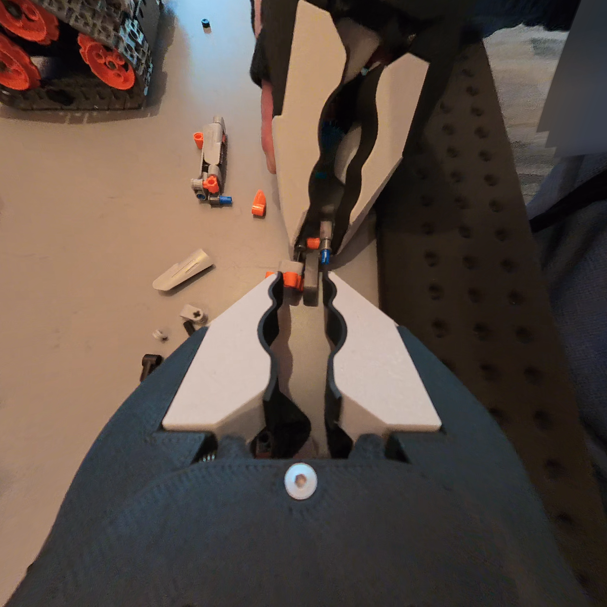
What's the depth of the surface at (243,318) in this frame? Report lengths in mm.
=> 98
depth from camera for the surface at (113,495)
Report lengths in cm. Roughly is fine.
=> 5
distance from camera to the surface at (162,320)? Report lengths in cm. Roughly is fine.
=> 16
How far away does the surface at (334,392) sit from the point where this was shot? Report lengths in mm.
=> 71
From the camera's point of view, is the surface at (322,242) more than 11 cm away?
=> Yes.
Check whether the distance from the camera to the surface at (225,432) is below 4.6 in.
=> Yes.
